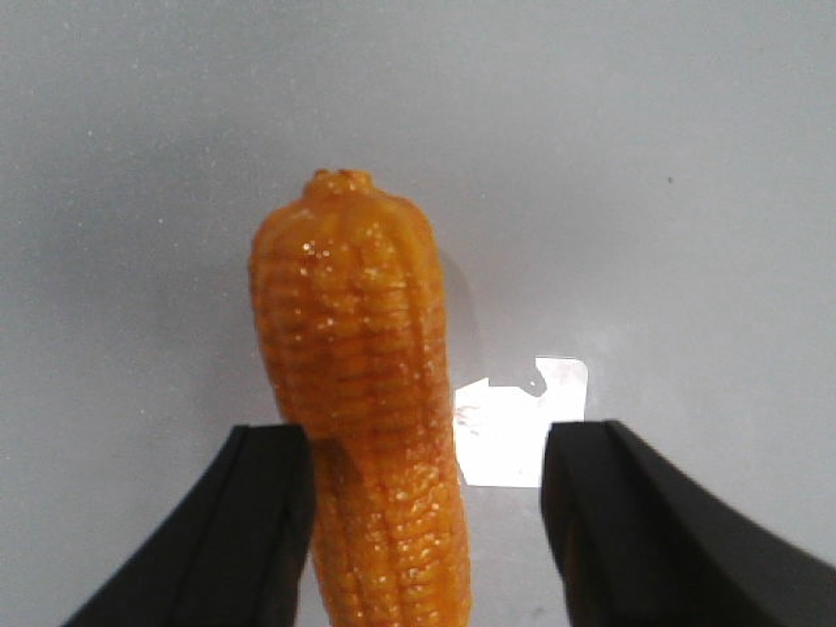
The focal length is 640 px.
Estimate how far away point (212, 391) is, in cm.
18.0
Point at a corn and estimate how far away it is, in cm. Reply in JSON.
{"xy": [346, 286], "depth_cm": 13.0}
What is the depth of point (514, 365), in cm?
18.1
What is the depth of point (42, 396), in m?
0.180
